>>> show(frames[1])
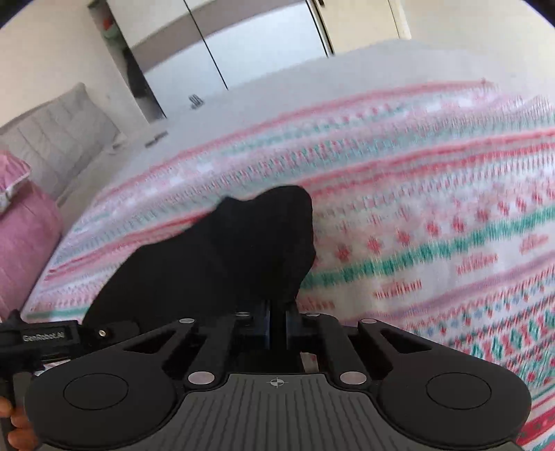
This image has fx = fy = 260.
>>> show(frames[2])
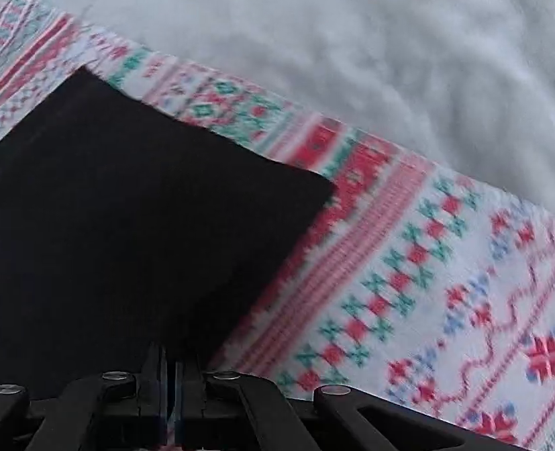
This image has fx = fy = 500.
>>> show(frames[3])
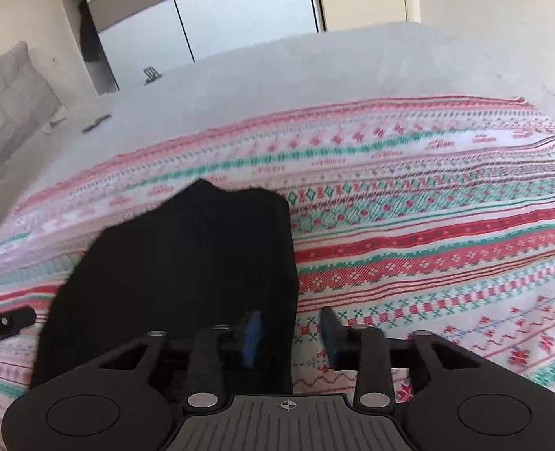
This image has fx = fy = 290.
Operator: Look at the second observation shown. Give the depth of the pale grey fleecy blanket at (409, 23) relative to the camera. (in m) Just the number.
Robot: 0.219
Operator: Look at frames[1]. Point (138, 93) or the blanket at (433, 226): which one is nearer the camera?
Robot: blanket at (433, 226)
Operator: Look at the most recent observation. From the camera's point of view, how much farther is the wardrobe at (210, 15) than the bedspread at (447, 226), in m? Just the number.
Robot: 1.328
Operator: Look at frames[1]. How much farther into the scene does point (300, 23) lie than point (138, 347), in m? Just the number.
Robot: 1.387
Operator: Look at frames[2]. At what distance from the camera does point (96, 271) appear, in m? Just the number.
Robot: 0.207
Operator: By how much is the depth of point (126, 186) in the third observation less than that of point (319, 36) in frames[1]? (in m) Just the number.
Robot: 1.142
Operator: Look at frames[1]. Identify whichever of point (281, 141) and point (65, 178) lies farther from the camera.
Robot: point (65, 178)
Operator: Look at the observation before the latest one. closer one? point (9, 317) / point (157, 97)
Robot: point (9, 317)
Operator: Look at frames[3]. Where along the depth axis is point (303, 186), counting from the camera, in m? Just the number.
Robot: 0.303
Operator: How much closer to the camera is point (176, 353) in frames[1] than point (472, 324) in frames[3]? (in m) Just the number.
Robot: 0.094
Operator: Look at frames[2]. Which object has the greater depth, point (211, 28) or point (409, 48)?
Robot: point (211, 28)
